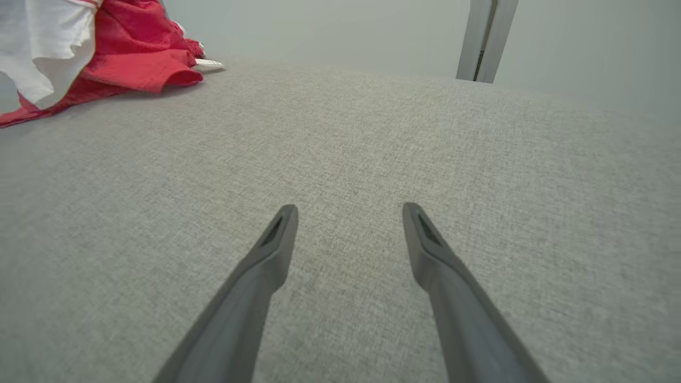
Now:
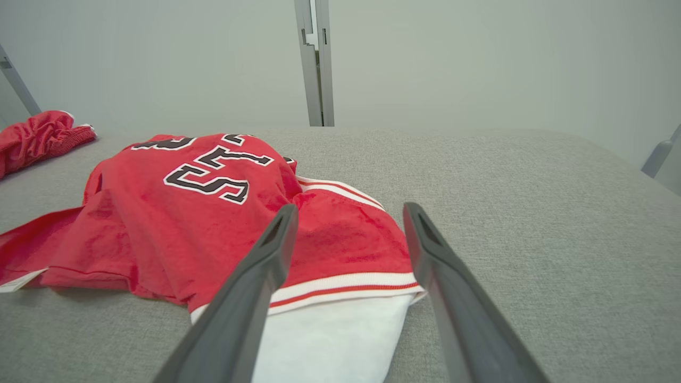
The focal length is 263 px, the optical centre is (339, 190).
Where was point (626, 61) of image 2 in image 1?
out of view
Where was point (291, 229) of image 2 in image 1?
on the gripper
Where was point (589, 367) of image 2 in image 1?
out of view
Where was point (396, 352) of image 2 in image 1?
out of view
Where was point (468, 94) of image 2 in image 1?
out of view
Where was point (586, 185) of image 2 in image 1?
out of view
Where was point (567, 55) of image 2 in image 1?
out of view
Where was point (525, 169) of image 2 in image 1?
out of view
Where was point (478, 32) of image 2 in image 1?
out of view
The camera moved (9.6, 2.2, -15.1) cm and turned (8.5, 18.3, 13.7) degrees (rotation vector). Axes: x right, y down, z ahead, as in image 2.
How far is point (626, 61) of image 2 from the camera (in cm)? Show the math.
In image 1: out of view, so can't triangulate
Estimated depth ≈ 59.0 cm
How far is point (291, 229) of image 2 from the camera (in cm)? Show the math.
In image 1: it moves with the camera, so can't triangulate
Estimated depth ≈ 9.8 cm
